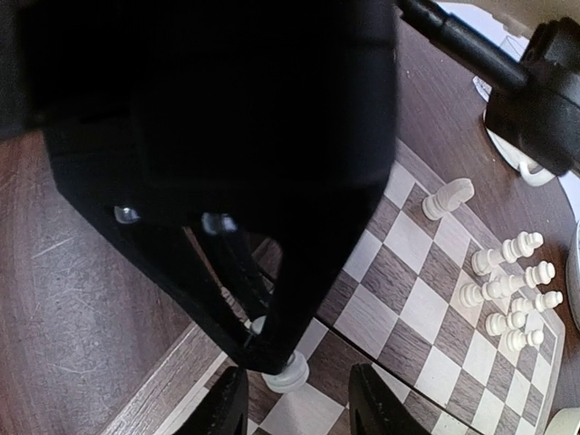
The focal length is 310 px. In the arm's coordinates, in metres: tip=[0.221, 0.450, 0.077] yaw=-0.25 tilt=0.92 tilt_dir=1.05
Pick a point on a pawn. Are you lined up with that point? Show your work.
Pawn: pixel (517, 340)
Going straight down, the gripper lands at: (298, 379)
Error right in the picture ≈ 0.179 m
Error up in the picture ≈ 0.000 m
Picture right, in the arm's axes = (cos(yaw), sin(yaw)) = (cos(-0.25), sin(-0.25)) = (0.969, -0.247)
Picture up, in the arm's axes = (-sin(yaw), cos(yaw)) = (0.247, 0.969)
Move = error right × picture right + error up × picture up = 0.179 × (0.969, -0.247) + 0.000 × (0.247, 0.969) = (0.173, -0.044) m
New position = tip + move = (0.221, 0.450) + (0.173, -0.044) = (0.394, 0.406) m
Distance to move = √(0.173² + (-0.044)²) = 0.179 m
Lined up (within 0.02 m)? 0.179 ≥ 0.02, so no
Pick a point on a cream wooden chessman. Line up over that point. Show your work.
Cream wooden chessman: pixel (454, 194)
Going straight down, the gripper lands at: (298, 379)
Error right in the picture ≈ 0.105 m
Error up in the picture ≈ 0.094 m
Picture right, in the arm's axes = (cos(yaw), sin(yaw)) = (cos(-0.25), sin(-0.25)) = (0.969, -0.247)
Picture up, in the arm's axes = (-sin(yaw), cos(yaw)) = (0.247, 0.969)
Move = error right × picture right + error up × picture up = 0.105 × (0.969, -0.247) + 0.094 × (0.247, 0.969) = (0.125, 0.065) m
New position = tip + move = (0.221, 0.450) + (0.125, 0.065) = (0.346, 0.515) m
Distance to move = √(0.125² + 0.065²) = 0.141 m
Lined up to begin with (within 0.02 m)? 0.141 ≥ 0.02, so no
